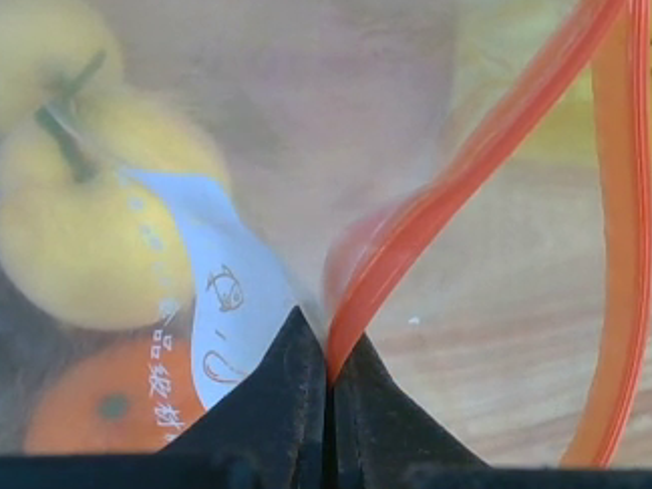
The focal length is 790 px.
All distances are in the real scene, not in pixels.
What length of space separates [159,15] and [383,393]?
0.911 feet

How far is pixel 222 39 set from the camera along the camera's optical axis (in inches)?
13.89

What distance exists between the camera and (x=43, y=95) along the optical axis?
307mm

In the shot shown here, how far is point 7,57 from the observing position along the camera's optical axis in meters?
0.311

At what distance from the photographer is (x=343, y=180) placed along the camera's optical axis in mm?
378

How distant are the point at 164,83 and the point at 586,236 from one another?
0.249 m

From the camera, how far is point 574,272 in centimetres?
44.1

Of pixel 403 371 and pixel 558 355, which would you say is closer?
pixel 403 371

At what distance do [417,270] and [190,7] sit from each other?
16.8 centimetres

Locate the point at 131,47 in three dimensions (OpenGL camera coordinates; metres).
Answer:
(-0.082, 0.084, -0.333)

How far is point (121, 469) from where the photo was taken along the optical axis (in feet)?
0.114

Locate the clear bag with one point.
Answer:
[280,27]

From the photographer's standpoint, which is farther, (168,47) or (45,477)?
(168,47)

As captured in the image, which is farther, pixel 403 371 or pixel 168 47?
pixel 403 371

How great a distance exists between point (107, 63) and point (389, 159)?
5.55 inches

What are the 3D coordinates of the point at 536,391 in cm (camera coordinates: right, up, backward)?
(11.6, -8.1, -43.4)

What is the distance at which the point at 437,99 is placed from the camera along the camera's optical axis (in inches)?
15.44

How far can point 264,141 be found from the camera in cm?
35.9
